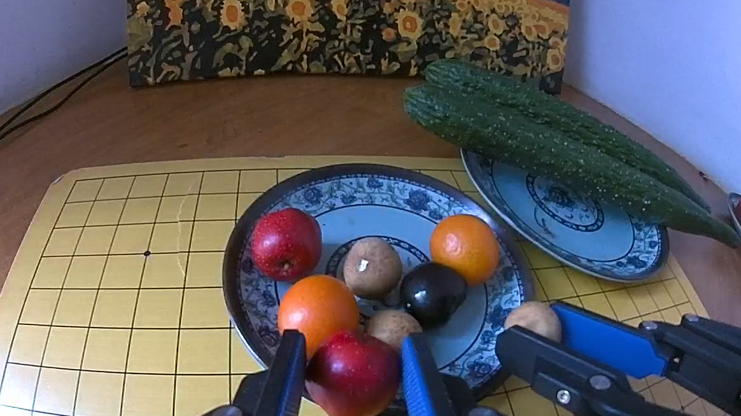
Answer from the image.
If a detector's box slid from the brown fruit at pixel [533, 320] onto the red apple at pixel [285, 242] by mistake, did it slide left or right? left
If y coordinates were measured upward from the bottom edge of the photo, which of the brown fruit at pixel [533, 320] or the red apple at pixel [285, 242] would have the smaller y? the brown fruit
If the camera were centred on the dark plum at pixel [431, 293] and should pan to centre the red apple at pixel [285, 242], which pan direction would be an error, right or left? right
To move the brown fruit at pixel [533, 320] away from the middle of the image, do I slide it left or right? right
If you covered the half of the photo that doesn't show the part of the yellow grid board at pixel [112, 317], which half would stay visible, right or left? left
